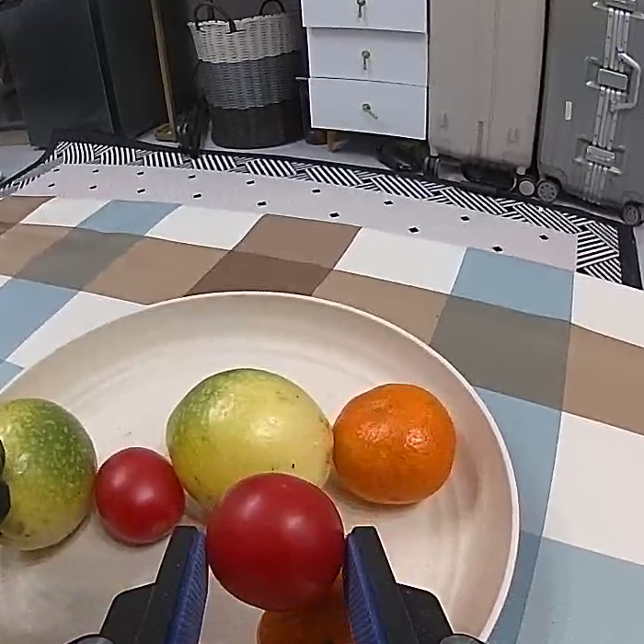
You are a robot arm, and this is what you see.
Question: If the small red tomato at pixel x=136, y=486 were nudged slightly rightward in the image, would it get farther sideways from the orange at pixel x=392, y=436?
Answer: no

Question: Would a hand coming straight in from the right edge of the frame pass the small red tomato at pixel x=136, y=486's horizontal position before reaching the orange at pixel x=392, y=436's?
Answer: no

